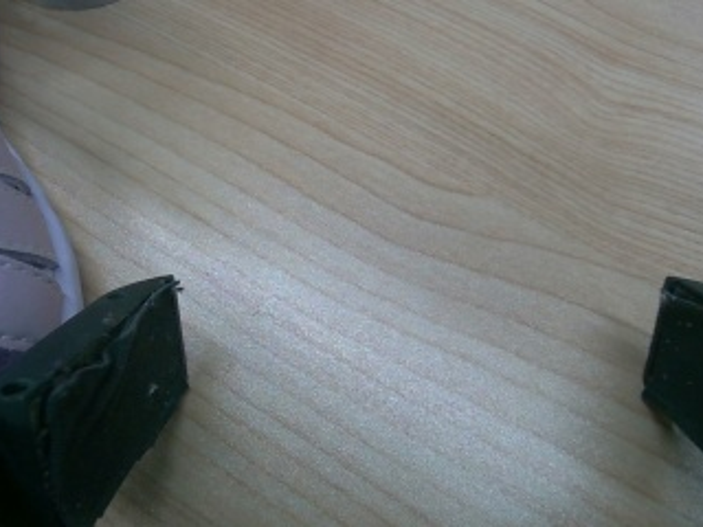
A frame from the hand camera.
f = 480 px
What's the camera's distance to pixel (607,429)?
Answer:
Its depth is about 3.5 inches.
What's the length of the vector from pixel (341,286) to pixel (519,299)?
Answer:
Just about 1.5 inches.
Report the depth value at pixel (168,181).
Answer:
Estimated at 4.7 inches.
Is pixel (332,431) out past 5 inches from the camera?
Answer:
no
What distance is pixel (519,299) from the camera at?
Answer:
Depth: 4.0 inches.
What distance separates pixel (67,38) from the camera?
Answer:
It's roughly 5.7 inches from the lens.
